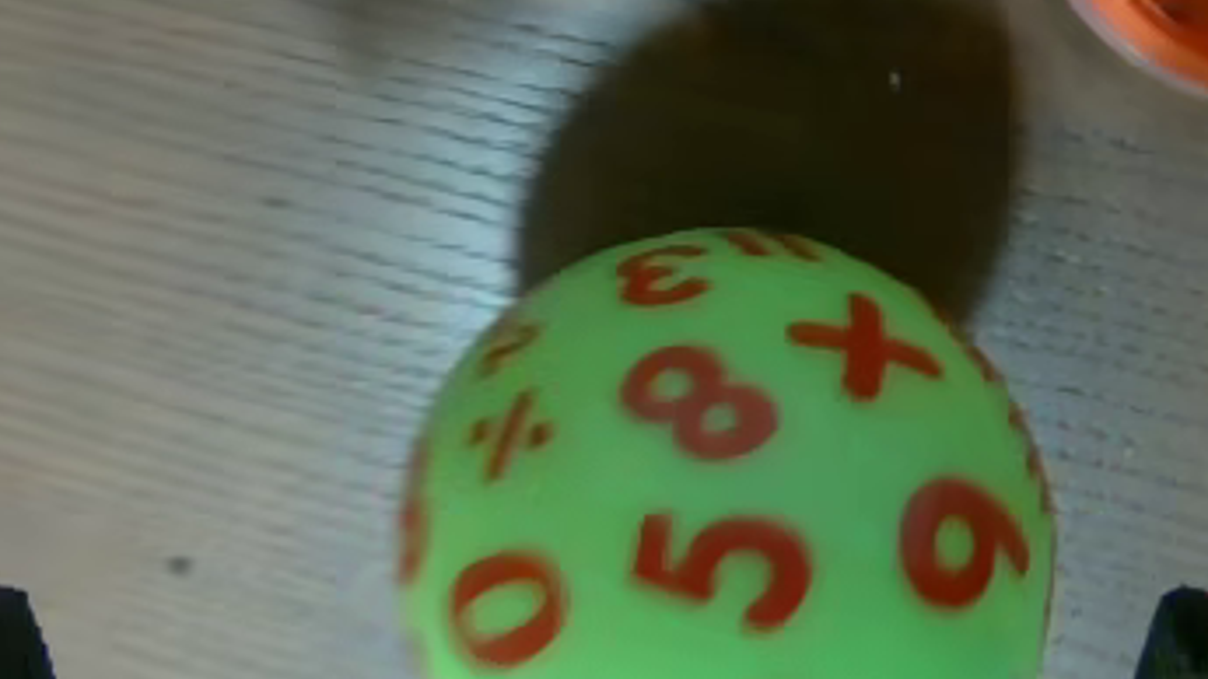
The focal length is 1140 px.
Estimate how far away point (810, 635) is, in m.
0.087
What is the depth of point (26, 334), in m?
0.168
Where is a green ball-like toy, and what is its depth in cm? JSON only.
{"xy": [726, 575], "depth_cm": 8.8}
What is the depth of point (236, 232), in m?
0.153
